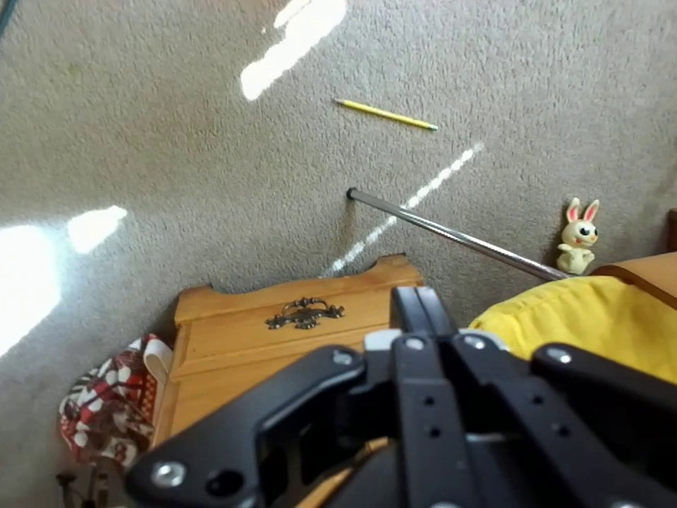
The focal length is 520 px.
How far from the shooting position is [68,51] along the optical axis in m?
0.683

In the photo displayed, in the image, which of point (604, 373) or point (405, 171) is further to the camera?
point (405, 171)

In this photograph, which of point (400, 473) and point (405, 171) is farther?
point (405, 171)

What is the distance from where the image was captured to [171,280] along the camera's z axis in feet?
2.669

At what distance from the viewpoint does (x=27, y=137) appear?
2.322 feet

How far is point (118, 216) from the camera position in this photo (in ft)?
2.514

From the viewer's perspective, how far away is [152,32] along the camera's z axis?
2.280 feet

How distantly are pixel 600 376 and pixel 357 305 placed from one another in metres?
0.595

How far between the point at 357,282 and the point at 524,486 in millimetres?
697

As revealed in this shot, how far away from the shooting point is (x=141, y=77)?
71.0cm

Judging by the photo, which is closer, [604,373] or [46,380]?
[604,373]

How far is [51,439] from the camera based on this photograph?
86.9cm

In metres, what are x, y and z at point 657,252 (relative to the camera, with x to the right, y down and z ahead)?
(0.580, -0.002, 0.959)

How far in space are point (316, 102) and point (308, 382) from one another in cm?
70.2

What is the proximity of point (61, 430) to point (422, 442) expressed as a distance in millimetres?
953

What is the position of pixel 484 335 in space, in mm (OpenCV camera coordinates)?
(37, 21, 132)

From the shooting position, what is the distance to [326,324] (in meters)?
0.661

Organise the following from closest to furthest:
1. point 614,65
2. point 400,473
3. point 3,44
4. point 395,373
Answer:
point 400,473 < point 395,373 < point 3,44 < point 614,65

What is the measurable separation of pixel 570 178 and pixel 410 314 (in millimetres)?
831

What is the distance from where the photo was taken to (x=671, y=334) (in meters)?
0.430

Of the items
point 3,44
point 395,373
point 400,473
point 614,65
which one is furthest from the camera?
point 614,65

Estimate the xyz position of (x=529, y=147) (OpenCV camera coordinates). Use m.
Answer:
(0.308, -0.173, 0.847)

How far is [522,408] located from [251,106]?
0.715 m
